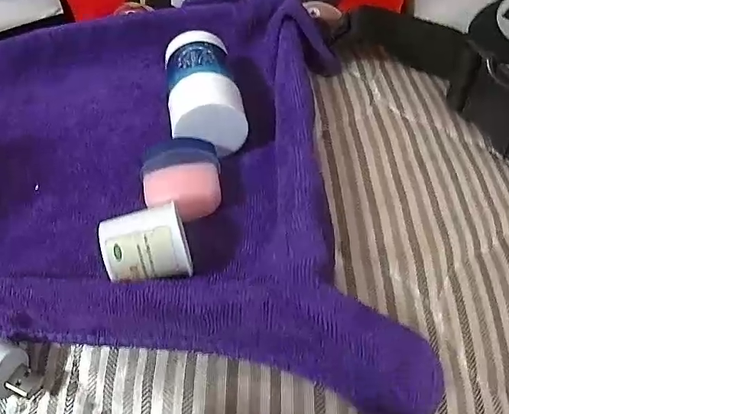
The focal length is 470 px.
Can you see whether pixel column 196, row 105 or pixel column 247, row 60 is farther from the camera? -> pixel column 247, row 60
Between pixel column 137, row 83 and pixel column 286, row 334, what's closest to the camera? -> pixel column 286, row 334
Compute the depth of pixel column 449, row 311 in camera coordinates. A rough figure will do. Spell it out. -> eighteen centimetres
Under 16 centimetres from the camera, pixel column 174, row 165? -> no
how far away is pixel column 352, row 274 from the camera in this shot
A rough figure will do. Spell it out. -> nineteen centimetres
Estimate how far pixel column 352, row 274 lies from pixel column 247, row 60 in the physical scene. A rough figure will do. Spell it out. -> fifteen centimetres
